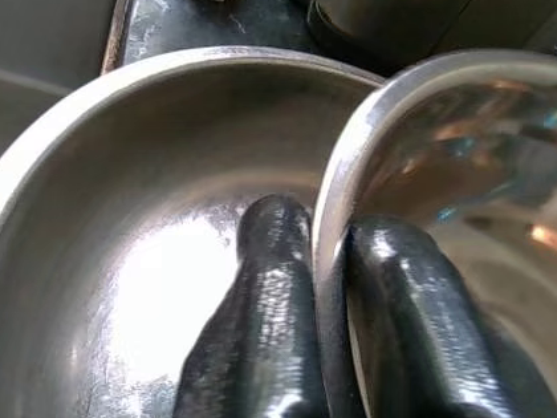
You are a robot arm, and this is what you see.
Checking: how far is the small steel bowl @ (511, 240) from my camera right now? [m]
About 0.157 metres from the camera.
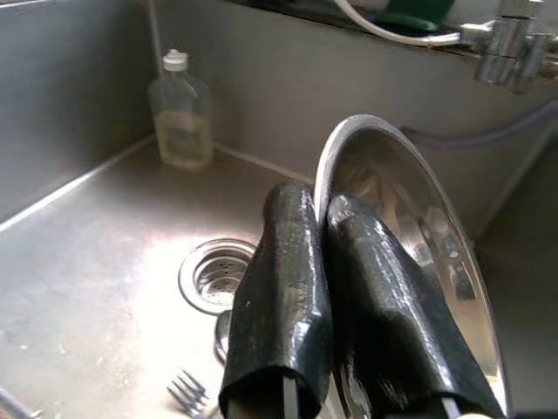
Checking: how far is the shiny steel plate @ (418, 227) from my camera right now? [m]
About 0.193 metres from the camera.
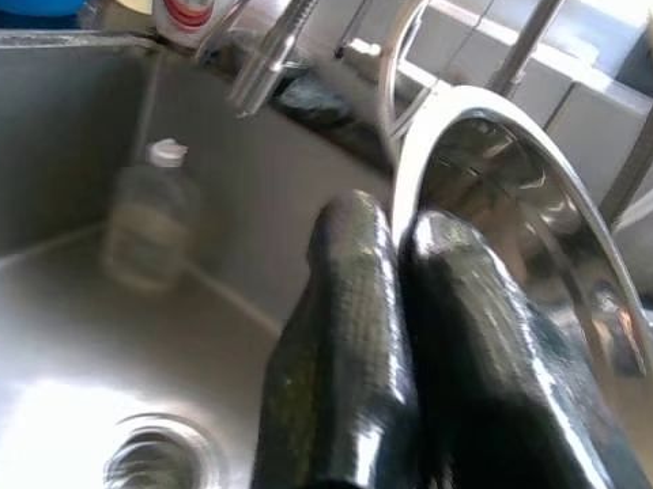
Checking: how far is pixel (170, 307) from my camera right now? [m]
About 0.578 metres from the camera.
